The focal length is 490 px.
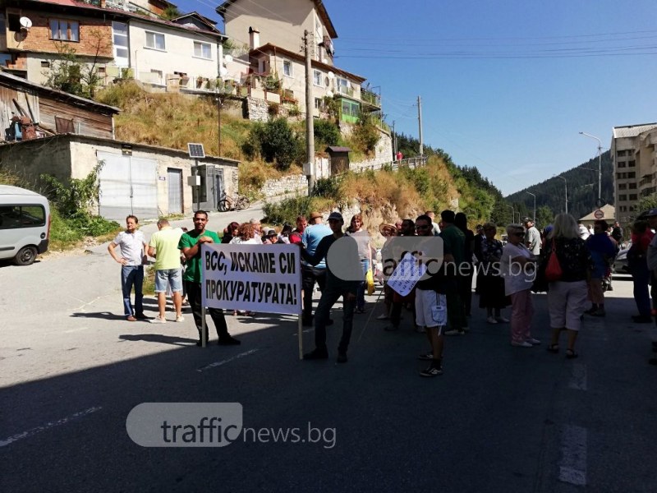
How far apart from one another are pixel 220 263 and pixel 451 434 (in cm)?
419

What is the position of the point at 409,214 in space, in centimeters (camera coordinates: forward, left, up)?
(3300, -547, 214)

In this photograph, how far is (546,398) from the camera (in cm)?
496

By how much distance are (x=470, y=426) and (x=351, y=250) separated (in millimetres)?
2935

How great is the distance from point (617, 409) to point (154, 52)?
4419cm

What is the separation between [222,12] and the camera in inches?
2229

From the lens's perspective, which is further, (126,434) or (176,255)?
(176,255)

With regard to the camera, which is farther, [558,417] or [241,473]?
[558,417]

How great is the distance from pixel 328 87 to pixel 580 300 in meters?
51.3

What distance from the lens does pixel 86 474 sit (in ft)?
11.0

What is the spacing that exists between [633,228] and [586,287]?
3.76m

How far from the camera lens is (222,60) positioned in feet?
150

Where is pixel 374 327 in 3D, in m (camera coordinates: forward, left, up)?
(8.80, -0.82, -1.46)

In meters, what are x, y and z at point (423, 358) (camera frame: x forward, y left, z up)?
(6.33, -1.23, -1.45)

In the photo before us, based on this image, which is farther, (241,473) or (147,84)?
(147,84)

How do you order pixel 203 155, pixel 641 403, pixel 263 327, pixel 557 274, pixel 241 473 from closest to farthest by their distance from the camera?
pixel 241 473 < pixel 641 403 < pixel 557 274 < pixel 263 327 < pixel 203 155

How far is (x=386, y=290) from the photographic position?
9.16m

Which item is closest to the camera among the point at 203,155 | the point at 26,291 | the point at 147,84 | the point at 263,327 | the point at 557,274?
the point at 557,274

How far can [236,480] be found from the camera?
3.32 m

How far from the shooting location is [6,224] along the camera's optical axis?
1434 cm

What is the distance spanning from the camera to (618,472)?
3.44m

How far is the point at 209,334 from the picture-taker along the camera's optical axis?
8125 mm

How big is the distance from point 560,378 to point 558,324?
1.16 metres
